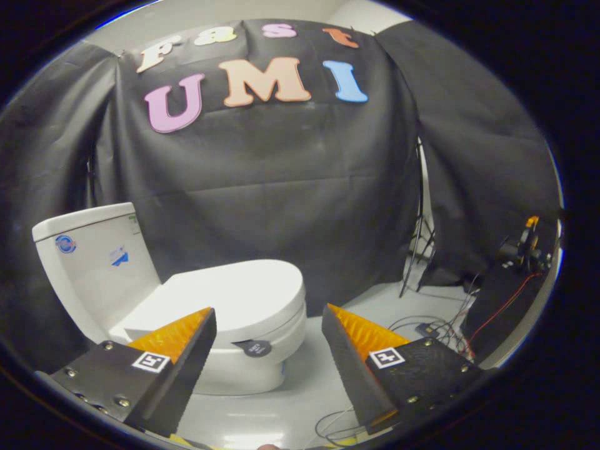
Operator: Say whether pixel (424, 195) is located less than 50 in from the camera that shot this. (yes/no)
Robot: Yes
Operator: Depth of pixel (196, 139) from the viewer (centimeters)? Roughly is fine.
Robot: 69
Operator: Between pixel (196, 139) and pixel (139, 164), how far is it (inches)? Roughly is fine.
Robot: 12
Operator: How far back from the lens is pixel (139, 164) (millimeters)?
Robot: 667
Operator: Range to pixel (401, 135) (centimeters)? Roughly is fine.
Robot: 80
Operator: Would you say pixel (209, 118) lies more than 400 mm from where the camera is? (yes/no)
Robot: Yes
